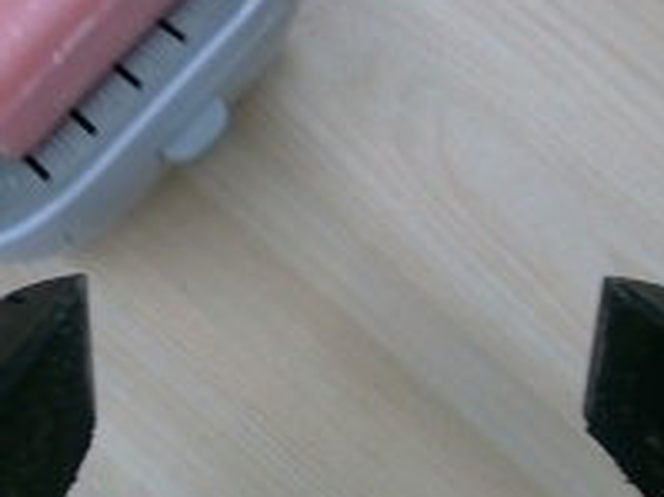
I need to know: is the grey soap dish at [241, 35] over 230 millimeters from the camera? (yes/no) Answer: no
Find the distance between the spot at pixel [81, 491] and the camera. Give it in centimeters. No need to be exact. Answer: 21
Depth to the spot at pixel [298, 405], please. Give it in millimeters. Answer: 222
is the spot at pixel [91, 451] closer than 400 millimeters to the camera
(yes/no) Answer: yes
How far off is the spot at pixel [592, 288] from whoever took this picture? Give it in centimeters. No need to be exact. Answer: 23
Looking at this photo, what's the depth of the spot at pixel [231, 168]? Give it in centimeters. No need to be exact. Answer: 23
